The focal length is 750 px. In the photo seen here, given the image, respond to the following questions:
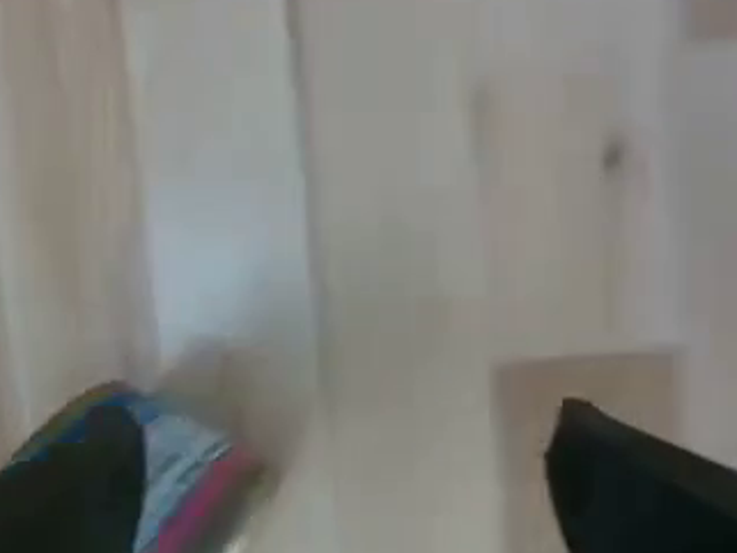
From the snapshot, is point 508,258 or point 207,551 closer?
point 207,551

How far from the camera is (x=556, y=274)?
0.194 meters

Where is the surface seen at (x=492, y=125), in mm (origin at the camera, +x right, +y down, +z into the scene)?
(30, -37, 192)

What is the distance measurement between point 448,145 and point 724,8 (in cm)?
7.1

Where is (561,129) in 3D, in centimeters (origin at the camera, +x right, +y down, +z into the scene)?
(4.6, -3.6, 19.2)

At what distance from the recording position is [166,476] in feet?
0.563

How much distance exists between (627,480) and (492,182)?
0.379 ft

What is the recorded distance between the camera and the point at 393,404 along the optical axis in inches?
7.69

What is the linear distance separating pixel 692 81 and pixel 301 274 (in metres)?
0.105

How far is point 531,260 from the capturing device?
0.635 ft

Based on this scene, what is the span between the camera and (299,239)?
19.3 centimetres

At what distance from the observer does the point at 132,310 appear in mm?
195

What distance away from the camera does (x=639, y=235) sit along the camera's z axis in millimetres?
193

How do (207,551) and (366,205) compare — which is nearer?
(207,551)

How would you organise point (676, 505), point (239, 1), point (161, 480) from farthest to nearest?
1. point (239, 1)
2. point (161, 480)
3. point (676, 505)

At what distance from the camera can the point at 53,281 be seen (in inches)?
7.64

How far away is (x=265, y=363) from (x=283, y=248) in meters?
0.031

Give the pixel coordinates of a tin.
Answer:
(175, 517)
